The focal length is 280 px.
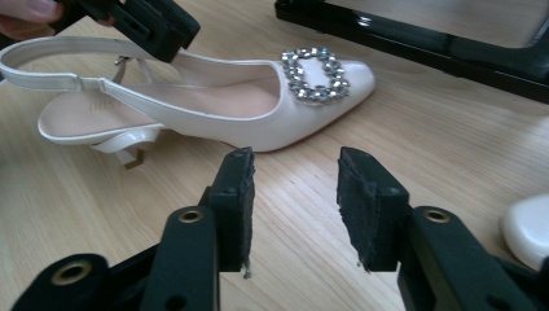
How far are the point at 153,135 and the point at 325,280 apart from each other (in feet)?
0.48

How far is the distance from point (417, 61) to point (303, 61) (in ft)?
0.34

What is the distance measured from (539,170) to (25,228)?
1.226 feet

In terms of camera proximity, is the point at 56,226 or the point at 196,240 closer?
the point at 196,240

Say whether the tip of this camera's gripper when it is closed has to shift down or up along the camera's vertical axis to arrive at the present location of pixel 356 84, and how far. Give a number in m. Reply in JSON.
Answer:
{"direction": "up", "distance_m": 0.057}

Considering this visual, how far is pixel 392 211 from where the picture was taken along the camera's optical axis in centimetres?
7.3

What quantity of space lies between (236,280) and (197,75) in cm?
16.1

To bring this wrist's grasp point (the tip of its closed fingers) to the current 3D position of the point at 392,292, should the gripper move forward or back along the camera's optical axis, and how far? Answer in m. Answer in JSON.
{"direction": "forward", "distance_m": 0.038}

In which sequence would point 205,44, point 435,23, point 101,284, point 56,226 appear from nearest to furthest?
point 101,284 < point 56,226 < point 435,23 < point 205,44

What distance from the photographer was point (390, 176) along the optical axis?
8.0 centimetres

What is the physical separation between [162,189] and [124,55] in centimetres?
11.1

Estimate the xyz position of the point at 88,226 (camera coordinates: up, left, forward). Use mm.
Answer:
(-55, 145, 218)

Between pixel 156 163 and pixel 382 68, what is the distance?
0.687 feet

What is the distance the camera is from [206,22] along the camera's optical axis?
1.130ft

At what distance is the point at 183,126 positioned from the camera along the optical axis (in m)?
0.19

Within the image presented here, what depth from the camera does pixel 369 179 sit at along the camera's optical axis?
0.261 feet

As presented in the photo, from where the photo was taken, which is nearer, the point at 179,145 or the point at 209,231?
the point at 209,231

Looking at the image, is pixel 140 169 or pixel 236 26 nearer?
pixel 140 169

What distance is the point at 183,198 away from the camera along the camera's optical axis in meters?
0.21

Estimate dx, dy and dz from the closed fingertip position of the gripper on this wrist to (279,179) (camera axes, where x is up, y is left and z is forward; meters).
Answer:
(-0.011, 0.005, 0.091)

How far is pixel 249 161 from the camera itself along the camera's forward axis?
96mm

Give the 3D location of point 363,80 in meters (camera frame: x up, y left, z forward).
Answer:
(0.054, -0.065, 0.205)

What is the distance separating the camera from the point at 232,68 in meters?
0.22

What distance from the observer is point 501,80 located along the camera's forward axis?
20.0 centimetres

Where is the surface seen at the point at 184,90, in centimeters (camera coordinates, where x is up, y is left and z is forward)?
(5.5, 7.5, 23.6)

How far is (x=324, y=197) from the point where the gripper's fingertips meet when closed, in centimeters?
8.3

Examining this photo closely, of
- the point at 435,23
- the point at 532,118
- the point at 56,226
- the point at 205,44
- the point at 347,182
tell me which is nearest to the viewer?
the point at 347,182
